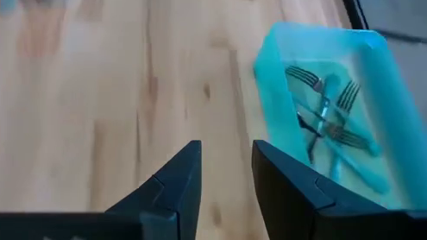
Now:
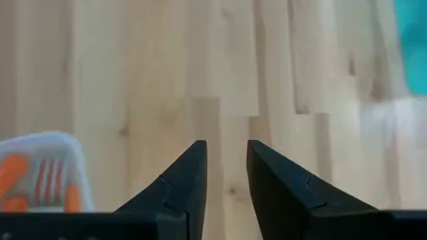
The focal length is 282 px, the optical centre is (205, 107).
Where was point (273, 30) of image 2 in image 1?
[113, 182]
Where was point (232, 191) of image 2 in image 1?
out of view
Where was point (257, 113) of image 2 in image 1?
out of view
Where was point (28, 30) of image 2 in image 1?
out of view
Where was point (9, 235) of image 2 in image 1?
on the gripper
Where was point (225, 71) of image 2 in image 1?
hidden
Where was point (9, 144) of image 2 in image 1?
out of view
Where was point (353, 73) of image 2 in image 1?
[218, 224]
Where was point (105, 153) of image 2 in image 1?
out of view
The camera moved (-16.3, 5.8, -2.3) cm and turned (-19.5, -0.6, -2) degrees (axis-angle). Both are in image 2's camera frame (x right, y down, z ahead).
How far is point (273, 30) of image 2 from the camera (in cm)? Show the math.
In image 1: (113, 182)
Lens distortion: small
Corrected for the turn = (113, 182) rotated by (19.5, 0.6, 2) degrees = (118, 81)
Shift in x = 118 - 273 = -155 px
Pixels from centre = 118 - 205 = -87 px
Depth = (focal length * move right - pixels from centre * move ahead) / shift = (282 * (-16.3) - (-87) * (-2.3)) / (-155) = (-4596.6 - 200.1) / (-155) = -4796.7 / (-155) = 30.9 cm
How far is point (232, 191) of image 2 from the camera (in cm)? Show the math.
In image 1: out of view, so can't triangulate
Depth: about 28.1 cm
